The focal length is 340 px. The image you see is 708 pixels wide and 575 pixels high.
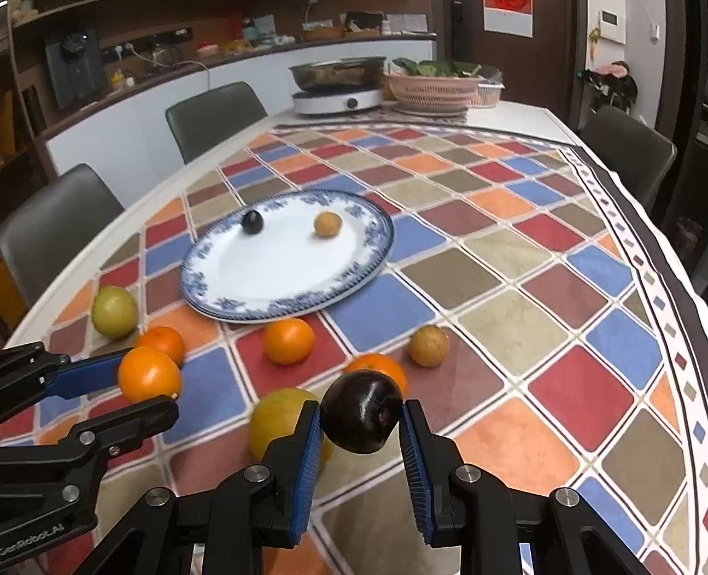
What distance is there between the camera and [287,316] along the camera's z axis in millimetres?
245

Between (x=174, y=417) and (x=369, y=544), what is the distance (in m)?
0.115

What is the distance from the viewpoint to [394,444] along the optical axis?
177mm

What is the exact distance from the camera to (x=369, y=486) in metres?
0.159

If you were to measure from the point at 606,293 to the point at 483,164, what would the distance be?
29.7cm

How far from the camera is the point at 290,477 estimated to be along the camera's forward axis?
2.84 inches

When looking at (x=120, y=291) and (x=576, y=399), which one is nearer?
(x=576, y=399)

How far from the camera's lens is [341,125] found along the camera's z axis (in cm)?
70.4

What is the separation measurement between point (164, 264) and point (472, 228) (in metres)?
0.346

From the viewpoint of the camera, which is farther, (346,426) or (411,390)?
(411,390)

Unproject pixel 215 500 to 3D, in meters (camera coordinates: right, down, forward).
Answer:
(-0.032, 0.047, 0.060)

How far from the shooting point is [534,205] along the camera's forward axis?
37.3 centimetres

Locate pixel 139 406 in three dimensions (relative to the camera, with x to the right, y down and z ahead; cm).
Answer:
(-9.3, 4.9, 11.7)

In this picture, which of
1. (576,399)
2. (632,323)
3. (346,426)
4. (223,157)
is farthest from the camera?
(223,157)

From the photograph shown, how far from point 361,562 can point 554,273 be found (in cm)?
28.2

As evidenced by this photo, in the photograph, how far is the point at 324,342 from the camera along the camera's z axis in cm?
24.0

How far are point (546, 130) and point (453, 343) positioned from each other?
739 millimetres

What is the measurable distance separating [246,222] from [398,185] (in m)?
0.198

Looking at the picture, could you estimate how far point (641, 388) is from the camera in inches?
6.88

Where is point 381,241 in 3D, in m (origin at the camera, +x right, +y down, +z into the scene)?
(0.025, -0.042, 0.305)

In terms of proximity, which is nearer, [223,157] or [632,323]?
[632,323]

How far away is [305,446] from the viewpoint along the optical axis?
0.280ft

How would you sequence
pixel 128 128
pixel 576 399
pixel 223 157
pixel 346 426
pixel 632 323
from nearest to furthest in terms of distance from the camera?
pixel 346 426, pixel 576 399, pixel 632 323, pixel 223 157, pixel 128 128
